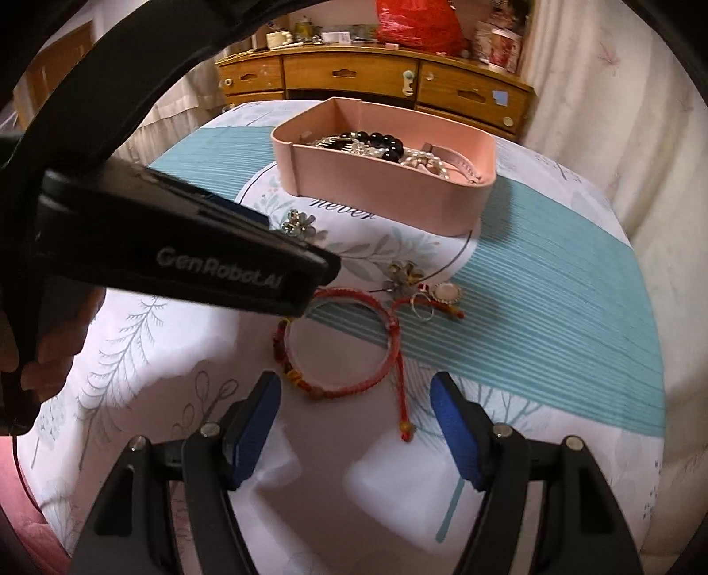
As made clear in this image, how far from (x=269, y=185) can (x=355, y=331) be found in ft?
0.527

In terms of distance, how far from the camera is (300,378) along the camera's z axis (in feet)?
0.410

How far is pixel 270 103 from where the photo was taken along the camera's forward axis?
1.200ft

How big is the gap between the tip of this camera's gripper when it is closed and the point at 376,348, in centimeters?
1.9

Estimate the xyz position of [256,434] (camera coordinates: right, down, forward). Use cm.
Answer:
(-3.4, 4.5, 8.2)

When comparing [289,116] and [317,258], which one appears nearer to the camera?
[317,258]

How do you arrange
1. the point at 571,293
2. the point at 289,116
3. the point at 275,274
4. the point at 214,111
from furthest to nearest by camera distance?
the point at 214,111 → the point at 289,116 → the point at 571,293 → the point at 275,274

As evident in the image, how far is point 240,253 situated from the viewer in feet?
0.194

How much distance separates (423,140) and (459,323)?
0.656ft

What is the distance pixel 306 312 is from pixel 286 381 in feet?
0.134

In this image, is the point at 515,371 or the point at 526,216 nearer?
the point at 515,371

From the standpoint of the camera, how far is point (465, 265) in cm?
17.0

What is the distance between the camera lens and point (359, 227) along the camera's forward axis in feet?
0.610

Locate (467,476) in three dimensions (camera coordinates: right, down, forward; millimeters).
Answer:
(36, 56, 69)

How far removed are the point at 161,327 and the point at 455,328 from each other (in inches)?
7.20

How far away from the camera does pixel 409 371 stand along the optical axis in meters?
0.133

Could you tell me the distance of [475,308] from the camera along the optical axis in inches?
5.99

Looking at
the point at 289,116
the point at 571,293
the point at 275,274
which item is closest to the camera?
the point at 275,274

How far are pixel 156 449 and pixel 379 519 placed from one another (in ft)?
0.317

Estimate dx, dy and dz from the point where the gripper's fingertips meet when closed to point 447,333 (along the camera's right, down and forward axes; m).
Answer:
(0.050, -0.020, 0.015)

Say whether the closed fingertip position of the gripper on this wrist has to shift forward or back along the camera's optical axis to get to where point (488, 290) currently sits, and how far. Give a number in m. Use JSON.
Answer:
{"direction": "forward", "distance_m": 0.030}

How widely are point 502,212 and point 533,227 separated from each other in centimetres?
3.3

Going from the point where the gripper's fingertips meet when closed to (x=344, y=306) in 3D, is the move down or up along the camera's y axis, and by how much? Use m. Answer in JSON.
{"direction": "up", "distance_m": 0.035}

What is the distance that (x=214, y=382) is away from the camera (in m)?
0.127

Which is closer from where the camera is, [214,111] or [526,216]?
[526,216]

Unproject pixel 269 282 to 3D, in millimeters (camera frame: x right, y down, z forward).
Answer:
(-23, -6, 70)

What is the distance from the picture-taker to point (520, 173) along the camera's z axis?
24.8cm
